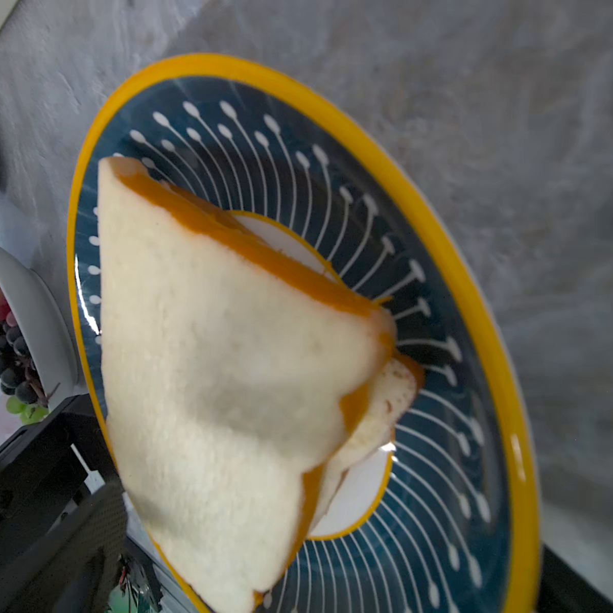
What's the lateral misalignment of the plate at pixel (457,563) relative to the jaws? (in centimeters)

4.1 centimeters to the right

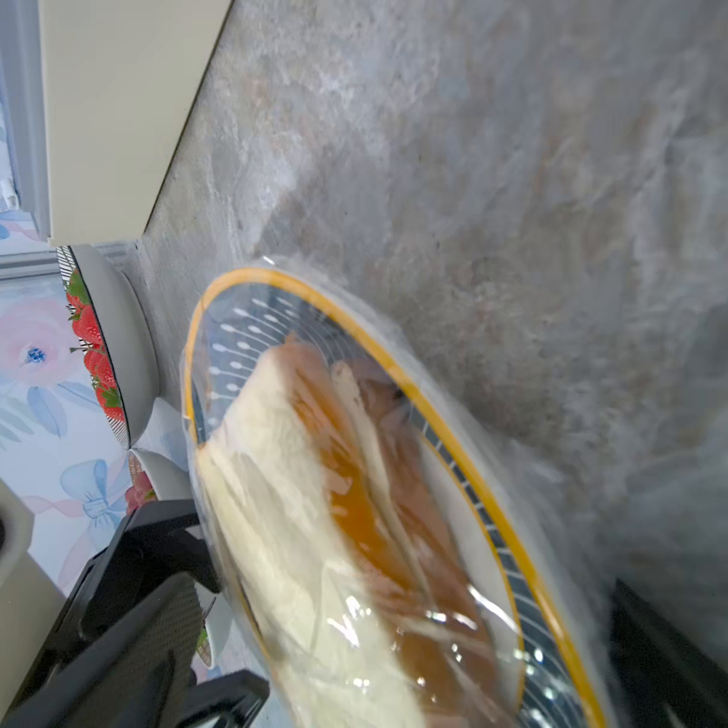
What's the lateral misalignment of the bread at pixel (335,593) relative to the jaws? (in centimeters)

1.8 centimeters to the left

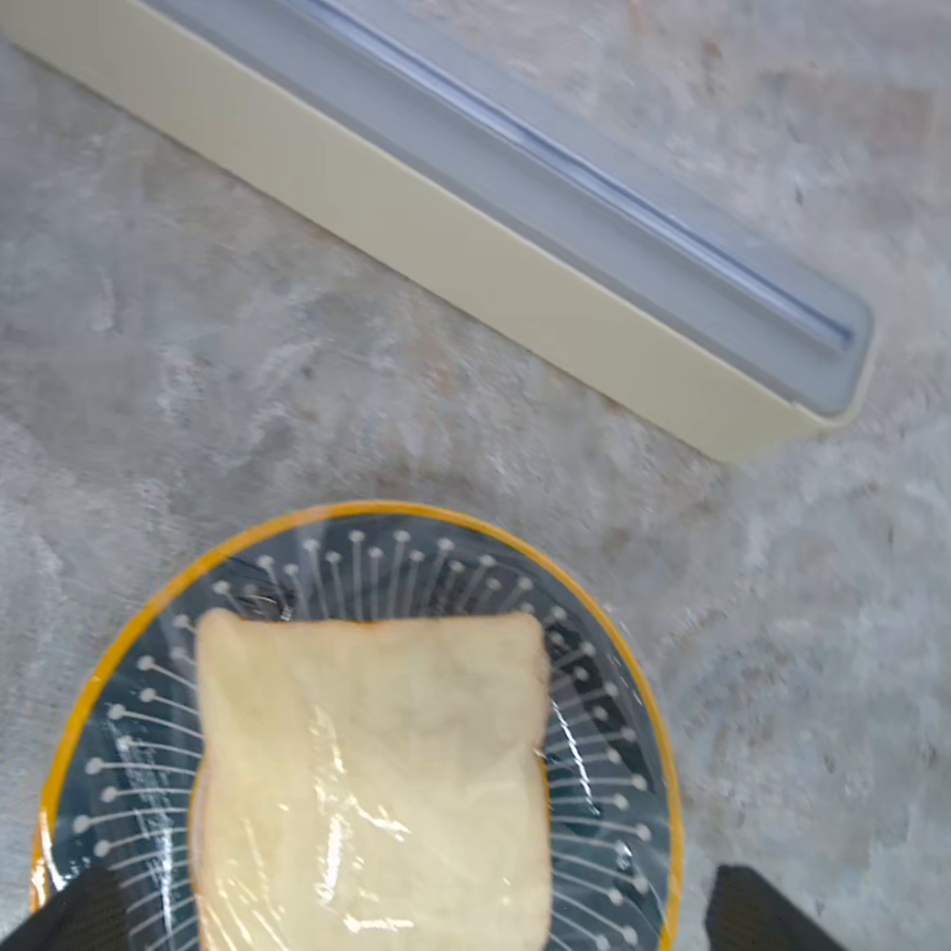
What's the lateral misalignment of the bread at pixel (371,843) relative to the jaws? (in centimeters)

1.9 centimeters to the left

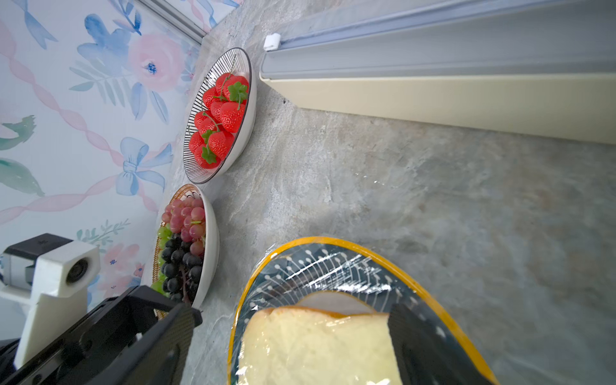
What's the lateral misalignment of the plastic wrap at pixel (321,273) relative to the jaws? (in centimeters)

1.9 centimeters to the right

